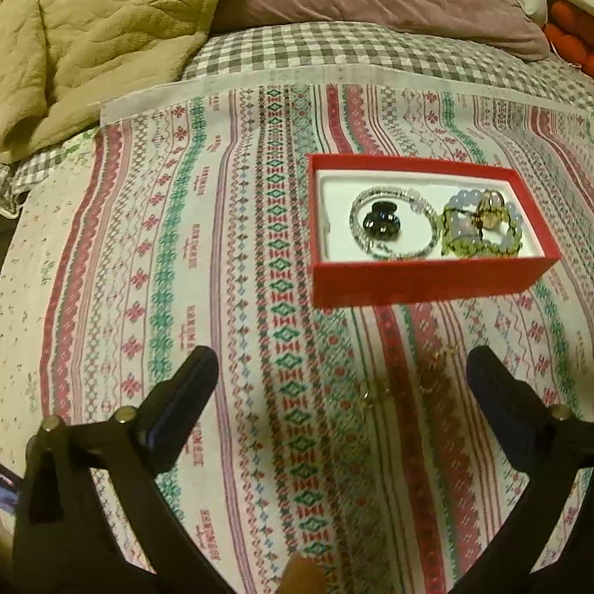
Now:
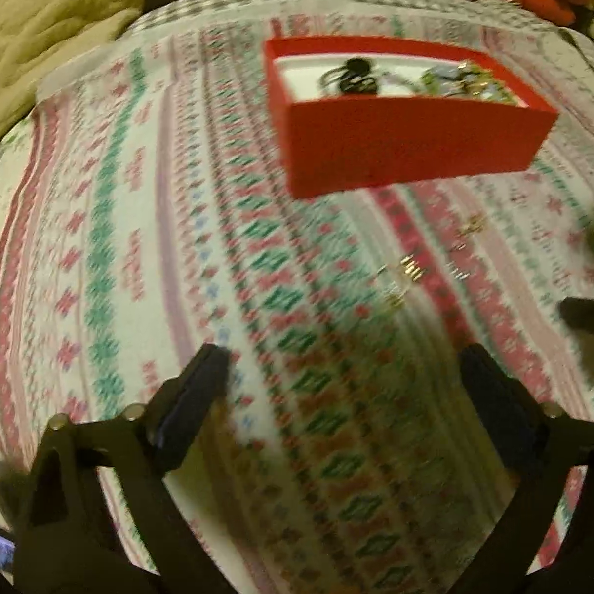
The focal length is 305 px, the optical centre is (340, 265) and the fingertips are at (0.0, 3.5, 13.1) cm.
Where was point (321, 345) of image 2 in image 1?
[312, 422]
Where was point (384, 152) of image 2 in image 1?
[390, 290]
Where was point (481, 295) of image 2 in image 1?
[437, 406]
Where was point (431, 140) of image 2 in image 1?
[432, 283]
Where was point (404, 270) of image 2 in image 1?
[381, 383]
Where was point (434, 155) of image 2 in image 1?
[434, 290]
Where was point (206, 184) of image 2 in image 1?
[250, 281]
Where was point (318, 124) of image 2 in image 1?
[338, 279]
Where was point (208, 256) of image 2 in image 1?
[246, 346]
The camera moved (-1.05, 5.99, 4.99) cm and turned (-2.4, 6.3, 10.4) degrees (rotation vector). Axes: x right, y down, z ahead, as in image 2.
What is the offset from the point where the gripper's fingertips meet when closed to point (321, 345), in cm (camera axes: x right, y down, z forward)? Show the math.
Same point in image 1: (312, 422)
Lens distortion: too large to triangulate
Depth: about 11.8 cm
Right of the camera = (x - centre x) * depth / focal length = (321 - 340) * 11.8 / 305 = -0.7 cm
Down from the camera = (y - centre y) * depth / focal length = (345 - 265) * 11.8 / 305 = 3.1 cm
Offset = (right, down, depth) - fingertips = (-0.7, 3.1, 11.8) - (0.0, 3.5, 13.1) = (-0.7, -0.4, -1.3) cm
Would the fingertips close on that exact spot? yes
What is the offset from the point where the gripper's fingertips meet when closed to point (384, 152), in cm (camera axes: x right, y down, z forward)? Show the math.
Same point in image 1: (390, 290)
Lens distortion: small
With the camera's turn undone = (390, 290) rotated by (2.4, -6.3, -10.4) degrees = (359, 271)
Parallax in y = 271 - 152 = 119 px
Pixels from centre = 271 - 265 = 6 px
Depth = (focal length * move down - pixels from centre * move ahead) / parallax = (305 * 5.99 - 6 * 4.99) / 119 = (1826.95 - 29.94) / 119 = 1797.01 / 119 = 15.1 cm
Right of the camera: about 2.3 cm
Down from the camera: about -5.9 cm
Offset = (right, down, depth) - fingertips = (2.3, -5.9, 15.1) - (0.0, 3.5, 13.1) = (2.3, -9.4, 2.0) cm
Would the fingertips close on that exact spot? no
